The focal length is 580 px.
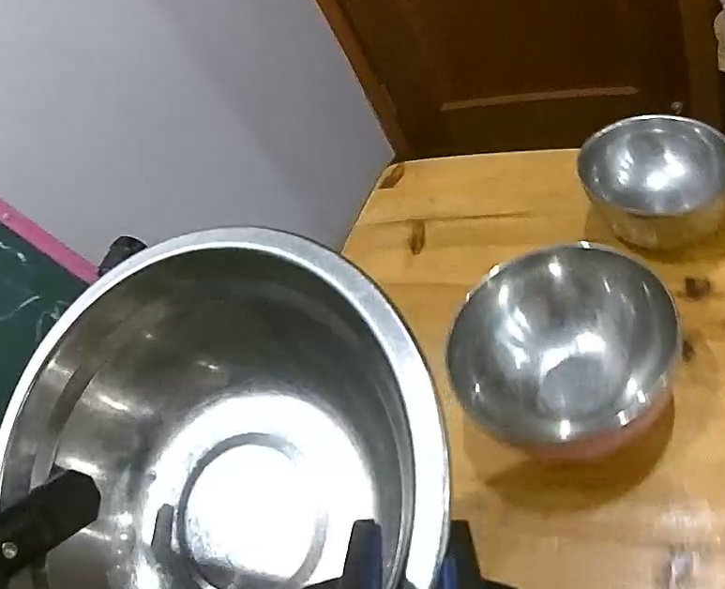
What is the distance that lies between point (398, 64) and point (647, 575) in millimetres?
1456

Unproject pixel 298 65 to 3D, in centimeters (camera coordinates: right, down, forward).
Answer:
(-15.9, -56.0, 131.3)

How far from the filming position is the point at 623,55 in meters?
1.20

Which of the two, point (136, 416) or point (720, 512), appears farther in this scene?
point (720, 512)

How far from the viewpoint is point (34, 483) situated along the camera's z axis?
16.7 centimetres

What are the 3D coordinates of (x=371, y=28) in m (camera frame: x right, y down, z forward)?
(0.013, -0.706, 1.404)

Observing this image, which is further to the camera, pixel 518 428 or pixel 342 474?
pixel 518 428

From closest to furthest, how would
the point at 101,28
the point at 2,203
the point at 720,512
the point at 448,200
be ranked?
the point at 720,512, the point at 448,200, the point at 2,203, the point at 101,28

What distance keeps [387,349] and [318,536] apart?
0.07 m

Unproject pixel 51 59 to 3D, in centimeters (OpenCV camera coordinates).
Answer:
(-50.6, -40.0, 78.3)

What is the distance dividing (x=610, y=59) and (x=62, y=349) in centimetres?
139.0

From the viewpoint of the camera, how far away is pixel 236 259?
16.5cm

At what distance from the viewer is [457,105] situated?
151.5 centimetres

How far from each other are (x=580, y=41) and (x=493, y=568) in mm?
1296

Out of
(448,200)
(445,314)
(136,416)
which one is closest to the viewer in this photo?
(136,416)

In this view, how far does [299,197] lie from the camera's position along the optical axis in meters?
1.33

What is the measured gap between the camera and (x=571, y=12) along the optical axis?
1168 millimetres

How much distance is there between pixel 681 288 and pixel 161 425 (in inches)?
12.40

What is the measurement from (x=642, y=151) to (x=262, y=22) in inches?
42.12

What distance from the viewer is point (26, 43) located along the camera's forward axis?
2.431 ft

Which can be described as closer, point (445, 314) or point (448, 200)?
point (445, 314)

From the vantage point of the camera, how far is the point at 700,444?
263 mm

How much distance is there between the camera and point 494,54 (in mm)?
1344
